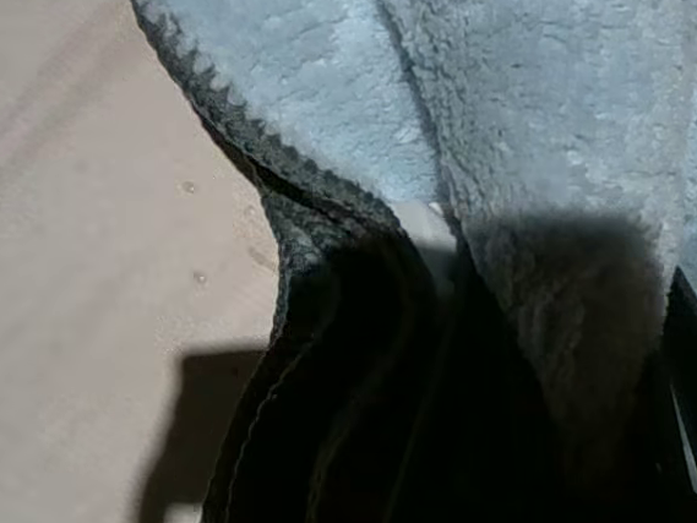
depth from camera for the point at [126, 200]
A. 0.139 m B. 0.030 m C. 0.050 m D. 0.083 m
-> A
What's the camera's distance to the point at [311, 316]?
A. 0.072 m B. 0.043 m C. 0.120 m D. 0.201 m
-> C
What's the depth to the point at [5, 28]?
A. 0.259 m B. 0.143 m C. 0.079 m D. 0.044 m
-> B
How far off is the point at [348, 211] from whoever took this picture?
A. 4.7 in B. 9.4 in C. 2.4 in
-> A
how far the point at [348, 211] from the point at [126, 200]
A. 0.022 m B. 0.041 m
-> B
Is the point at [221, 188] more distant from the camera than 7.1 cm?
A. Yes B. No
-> A
